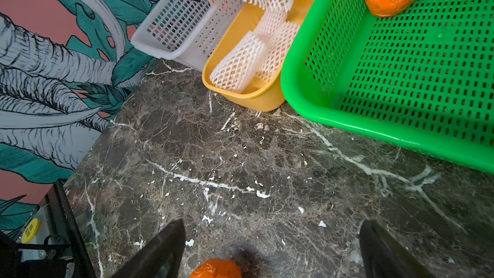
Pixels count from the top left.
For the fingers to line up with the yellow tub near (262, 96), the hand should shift 14 mm to the left.
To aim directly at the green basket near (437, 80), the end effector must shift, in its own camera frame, up.
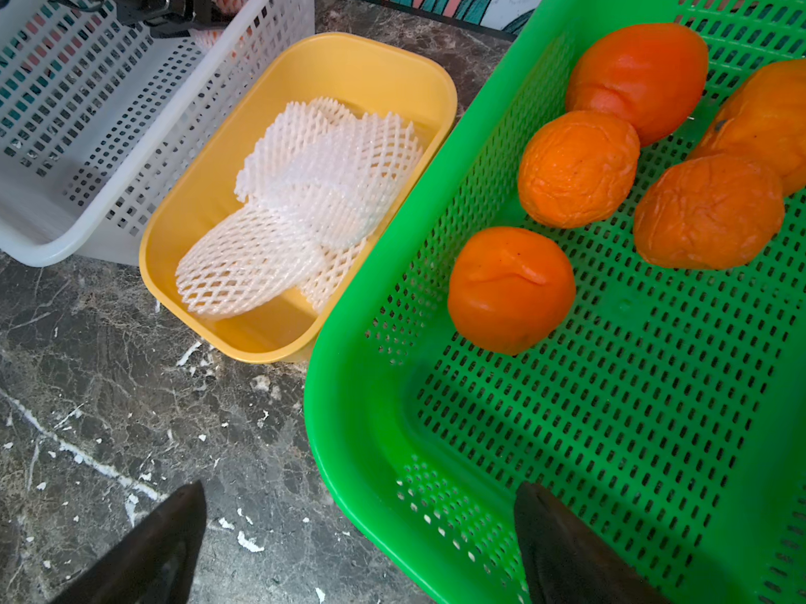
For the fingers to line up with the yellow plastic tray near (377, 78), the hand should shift 14 mm to the right.
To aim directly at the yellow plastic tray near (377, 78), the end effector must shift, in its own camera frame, up.
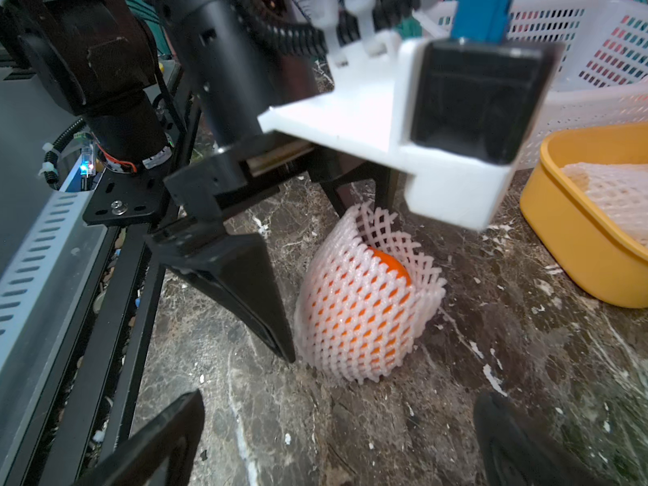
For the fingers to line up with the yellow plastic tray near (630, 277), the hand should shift 214 mm to the right.
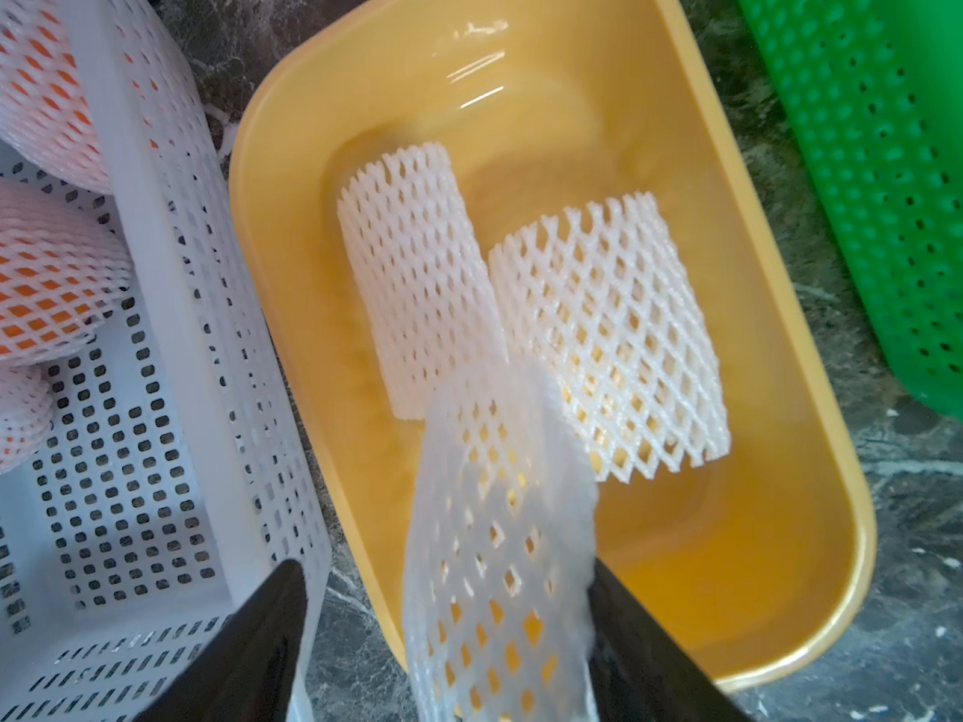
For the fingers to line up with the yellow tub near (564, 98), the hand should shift 59 mm to the right.
